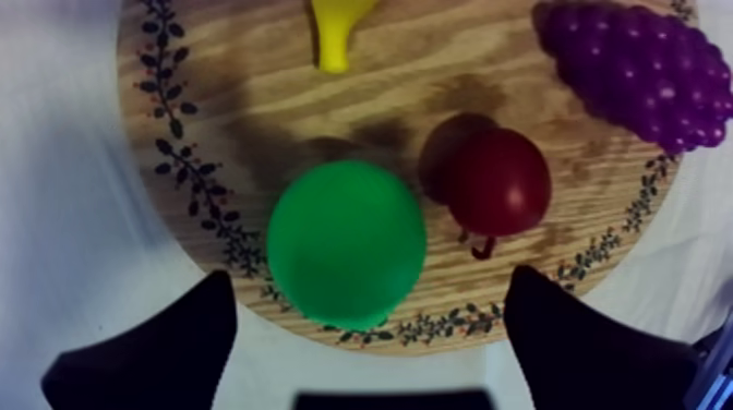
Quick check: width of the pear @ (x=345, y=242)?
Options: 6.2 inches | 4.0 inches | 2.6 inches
2.6 inches
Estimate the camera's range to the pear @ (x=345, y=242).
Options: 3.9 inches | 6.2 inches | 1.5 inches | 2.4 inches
6.2 inches
